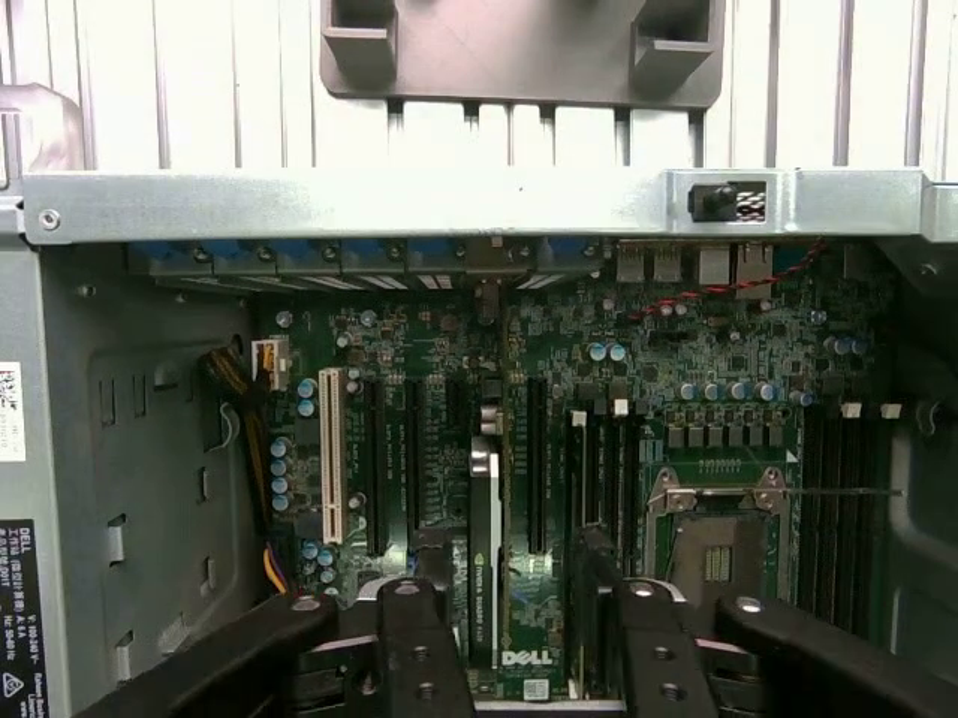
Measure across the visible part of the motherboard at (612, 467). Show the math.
Actual size ~ 31.0 cm
Endpoints: (272, 518), (868, 429)
Apparent size = sqrt((868 - 272)**2 + (518 - 429)**2) = 603 px
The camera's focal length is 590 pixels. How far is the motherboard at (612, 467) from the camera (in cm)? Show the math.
Distance from the camera = focal length * actual size / apparent size = 590 * 31.0 / 603 = 30.3 cm
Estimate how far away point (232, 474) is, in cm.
27.2
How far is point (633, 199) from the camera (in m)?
0.15
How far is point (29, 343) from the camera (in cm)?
14.9
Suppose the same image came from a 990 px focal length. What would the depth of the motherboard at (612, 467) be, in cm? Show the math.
Distance from the camera = focal length * actual size / apparent size = 990 * 31.0 / 603 = 50.9 cm
